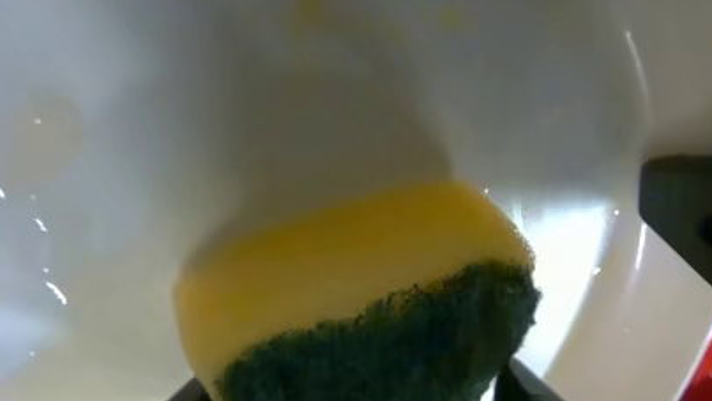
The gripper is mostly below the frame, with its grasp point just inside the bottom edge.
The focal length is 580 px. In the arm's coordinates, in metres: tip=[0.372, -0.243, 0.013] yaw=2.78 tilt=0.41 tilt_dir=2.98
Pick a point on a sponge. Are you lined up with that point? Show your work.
Sponge: pixel (366, 340)
Going straight down, the gripper lands at: (362, 391)
Gap right in the picture ≈ -0.005 m
Gap up in the picture ≈ 0.022 m
Picture right, in the arm's axes = (cos(yaw), sin(yaw)) = (cos(2.78), sin(2.78)) = (-0.935, 0.354)
Picture up, in the arm's axes = (-sin(yaw), cos(yaw)) = (-0.354, -0.935)
Move = gap right × picture right + gap up × picture up = -0.005 × (-0.935, 0.354) + 0.022 × (-0.354, -0.935) = (-0.003, -0.022) m
Goal = tip + move = (0.372, -0.243) + (-0.003, -0.022) = (0.369, -0.265) m
Distance to move = √((-0.003)² + (-0.022)²) = 0.022 m
Lined up (within 0.02 m)? 0.022 ≥ 0.02, so no
